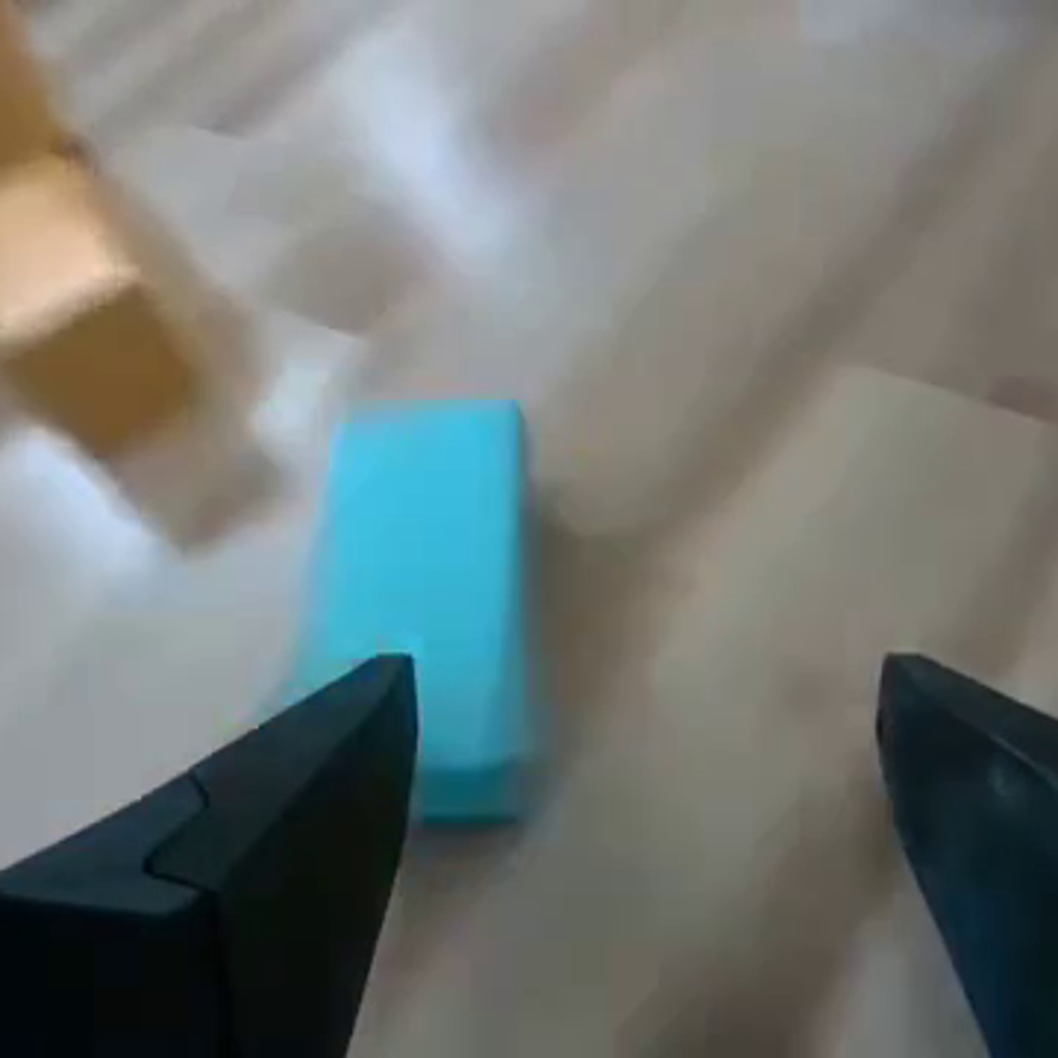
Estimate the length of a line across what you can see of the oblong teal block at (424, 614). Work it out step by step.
True size ≈ 2.9 cm
Edges: (310, 614), (524, 614)
Size in pixels = 524 − 310 = 214 px
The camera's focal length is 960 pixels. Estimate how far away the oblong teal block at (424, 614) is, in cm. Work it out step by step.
Depth = focal length × true size / size in pixels = 960 × 2.9 / 214 = 13.0 cm
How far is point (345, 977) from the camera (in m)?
0.083
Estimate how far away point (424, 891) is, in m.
0.123
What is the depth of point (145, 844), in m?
0.063
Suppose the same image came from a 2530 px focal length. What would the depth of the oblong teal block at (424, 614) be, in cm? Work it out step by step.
Depth = focal length × true size / size in pixels = 2530 × 2.9 / 214 = 34.3 cm
